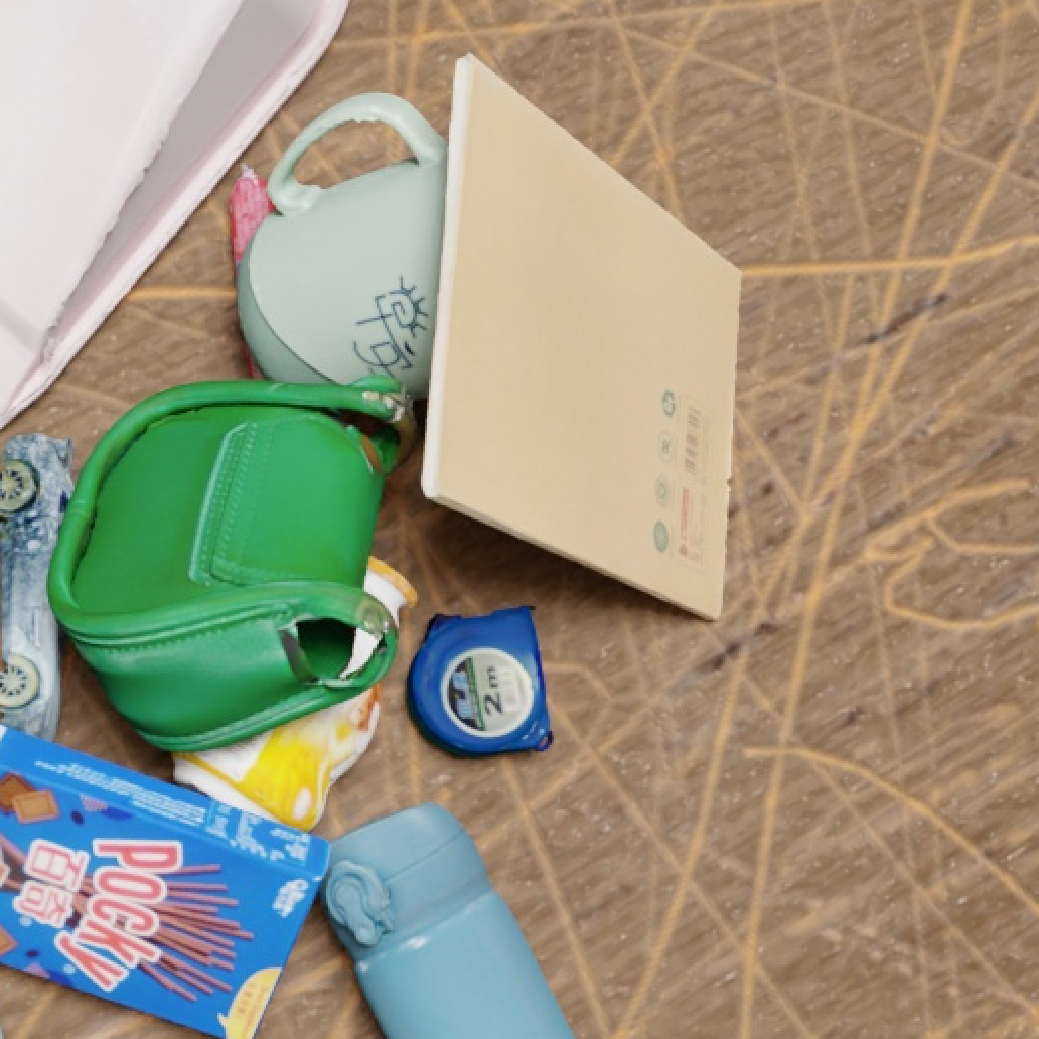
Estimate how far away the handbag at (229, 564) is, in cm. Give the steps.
Edge pixels: (229, 381), (229, 745)
Physical size ≈ 12.7 cm
Size in pixels = 745 − 381 = 364 px
Focal length ≈ 1850 px
Depth = focal length × physical size / size in pixels = 1850 × 12.7 / 364 = 64.5 cm
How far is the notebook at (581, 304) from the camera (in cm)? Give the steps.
Edge pixels: (467, 56), (711, 619)
Physical size ≈ 22.1 cm
Size in pixels = √((711 − 467)² + (619 − 56)²) = 614 px
Depth = focal length × physical size / size in pixels = 1850 × 22.1 / 614 = 66.6 cm
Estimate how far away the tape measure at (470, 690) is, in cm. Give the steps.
Edge pixels: (479, 615), (479, 756)
Physical size ≈ 5.4 cm
Size in pixels = 756 − 615 = 141 px
Depth = focal length × physical size / size in pixels = 1850 × 5.4 / 141 = 70.9 cm
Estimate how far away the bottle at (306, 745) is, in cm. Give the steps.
Edge pixels: (207, 796), (415, 588)
Physical size ≈ 10.9 cm
Size in pixels = √((415 − 207)² + (796 − 588)²) = 294 px
Depth = focal length × physical size / size in pixels = 1850 × 10.9 / 294 = 68.6 cm
